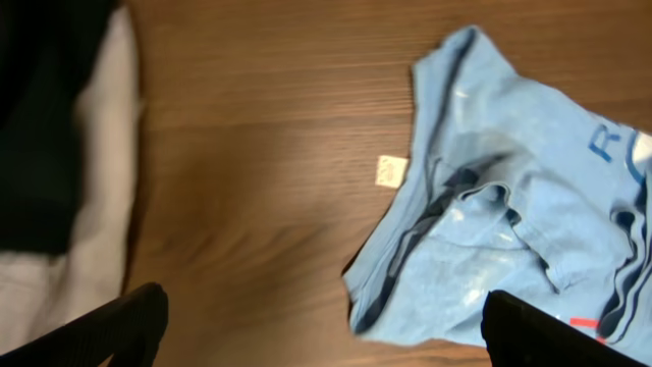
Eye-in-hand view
Carrying the black garment at x=53, y=30 to the pale blue fabric at x=517, y=218 means a horizontal move to the right in the frame.
Vertical direction in the photo, the black garment at x=53, y=30 to the beige garment at x=53, y=289: down.
Direction to move the gripper sideways, away from the beige garment at x=53, y=289: right.
